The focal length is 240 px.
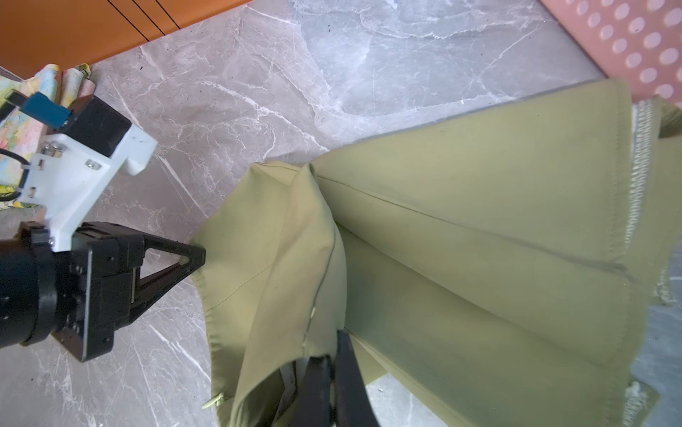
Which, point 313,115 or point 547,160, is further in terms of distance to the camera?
point 313,115

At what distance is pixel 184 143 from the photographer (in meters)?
0.316

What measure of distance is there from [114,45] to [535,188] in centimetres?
70.5

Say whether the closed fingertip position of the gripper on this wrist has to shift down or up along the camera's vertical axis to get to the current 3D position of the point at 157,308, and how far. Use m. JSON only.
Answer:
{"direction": "down", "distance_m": 0.047}

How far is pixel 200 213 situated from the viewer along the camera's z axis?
274 mm

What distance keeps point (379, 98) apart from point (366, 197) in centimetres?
10.7

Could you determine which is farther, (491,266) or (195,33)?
(195,33)

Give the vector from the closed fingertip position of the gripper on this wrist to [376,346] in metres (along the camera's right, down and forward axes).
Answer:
(0.031, 0.044, 0.082)

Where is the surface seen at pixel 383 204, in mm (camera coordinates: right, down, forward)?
(44, -4, 209)

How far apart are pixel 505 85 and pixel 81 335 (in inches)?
14.39

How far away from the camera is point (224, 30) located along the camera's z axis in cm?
36.7

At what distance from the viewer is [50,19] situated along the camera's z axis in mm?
418

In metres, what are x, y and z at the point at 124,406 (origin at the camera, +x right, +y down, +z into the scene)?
(-0.201, 0.177, 0.230)

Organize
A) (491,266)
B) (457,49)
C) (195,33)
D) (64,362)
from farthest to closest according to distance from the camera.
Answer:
(195,33)
(64,362)
(457,49)
(491,266)

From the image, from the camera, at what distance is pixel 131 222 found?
0.301 meters

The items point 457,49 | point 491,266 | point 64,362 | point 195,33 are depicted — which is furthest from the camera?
point 195,33

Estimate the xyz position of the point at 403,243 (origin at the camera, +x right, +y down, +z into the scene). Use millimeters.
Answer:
(58, 27, 199)

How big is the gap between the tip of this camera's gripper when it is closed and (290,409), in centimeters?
4.0

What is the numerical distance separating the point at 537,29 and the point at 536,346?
0.260 m

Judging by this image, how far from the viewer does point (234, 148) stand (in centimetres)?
28.8

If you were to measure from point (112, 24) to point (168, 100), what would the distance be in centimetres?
23.9

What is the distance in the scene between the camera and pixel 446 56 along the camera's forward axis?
0.806 ft

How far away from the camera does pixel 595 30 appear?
18.8 cm

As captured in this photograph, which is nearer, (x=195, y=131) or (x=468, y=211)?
(x=468, y=211)

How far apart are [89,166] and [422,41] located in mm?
313

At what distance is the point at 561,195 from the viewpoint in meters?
0.180

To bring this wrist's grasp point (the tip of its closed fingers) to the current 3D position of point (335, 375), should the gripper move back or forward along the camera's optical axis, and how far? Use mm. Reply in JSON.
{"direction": "back", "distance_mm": 23}
